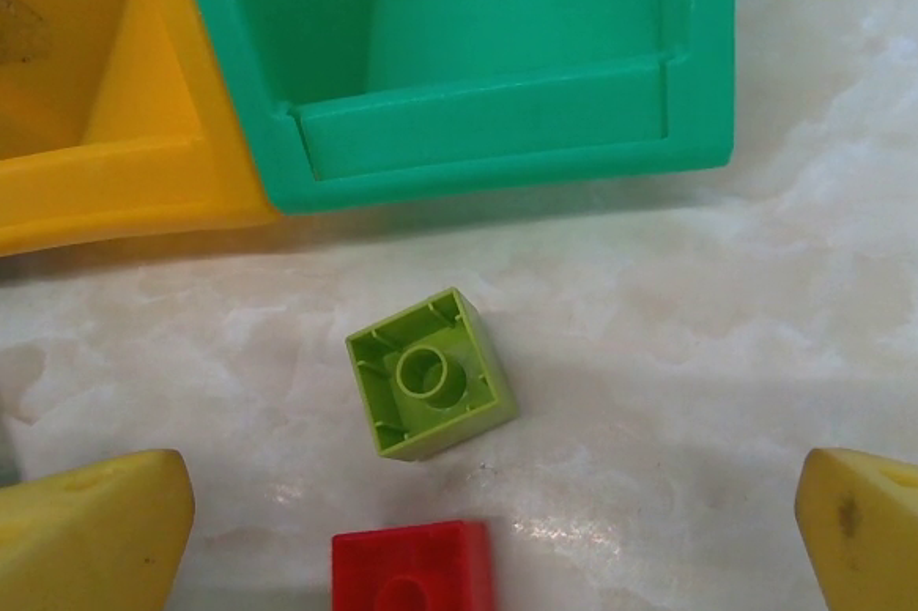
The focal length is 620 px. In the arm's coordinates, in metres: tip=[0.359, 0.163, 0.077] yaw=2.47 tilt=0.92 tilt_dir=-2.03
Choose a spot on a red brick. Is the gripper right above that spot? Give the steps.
Red brick: at (414, 573)
Spot straight below the gripper: (568, 502)
Error right in the picture: about -0.030 m
Error up in the picture: about -0.015 m
Picture right, in the arm's axes = (cos(yaw), sin(yaw)) = (cos(2.47), sin(2.47)) = (-0.783, 0.622)
Picture up, in the arm's axes = (-sin(yaw), cos(yaw)) = (-0.622, -0.783)
Move = error right * picture right + error up * picture up = -0.030 * (-0.783, 0.622) + (-0.015) * (-0.622, -0.783) = (0.033, -0.007) m
New position = tip + move = (0.359, 0.163) + (0.033, -0.007) = (0.392, 0.156) m
Distance to move = sqrt(0.033^2 + (-0.007)^2) = 0.034 m
Lined up (within 0.02 m)? 0.034 >= 0.02, so no
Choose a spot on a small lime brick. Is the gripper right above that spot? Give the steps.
Small lime brick: at (432, 370)
Spot straight below the gripper: (568, 502)
Error right in the picture: about -0.031 m
Error up in the picture: about 0.031 m
Picture right, in the arm's axes = (cos(yaw), sin(yaw)) = (cos(2.47), sin(2.47)) = (-0.783, 0.622)
Picture up, in the arm's axes = (-sin(yaw), cos(yaw)) = (-0.622, -0.783)
Move = error right * picture right + error up * picture up = -0.031 * (-0.783, 0.622) + 0.031 * (-0.622, -0.783) = (0.005, -0.044) m
New position = tip + move = (0.359, 0.163) + (0.005, -0.044) = (0.364, 0.119) m
Distance to move = sqrt(0.005^2 + (-0.044)^2) = 0.044 m
Lined up (within 0.02 m)? 0.044 >= 0.02, so no
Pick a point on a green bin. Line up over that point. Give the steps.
Green bin: at (477, 164)
Spot straight below the gripper: (568, 502)
Error right in the picture: about -0.012 m
Error up in the picture: about 0.077 m
Picture right, in the arm's axes = (cos(yaw), sin(yaw)) = (cos(2.47), sin(2.47)) = (-0.783, 0.622)
Picture up, in the arm's axes = (-sin(yaw), cos(yaw)) = (-0.622, -0.783)
Move = error right * picture right + error up * picture up = -0.012 * (-0.783, 0.622) + 0.077 * (-0.622, -0.783) = (-0.038, -0.068) m
New position = tip + move = (0.359, 0.163) + (-0.038, -0.068) = (0.321, 0.095) m
Distance to move = sqrt((-0.038)^2 + (-0.068)^2) = 0.078 m
Lined up before moving (within 0.02 m)? 0.078 >= 0.02, so no
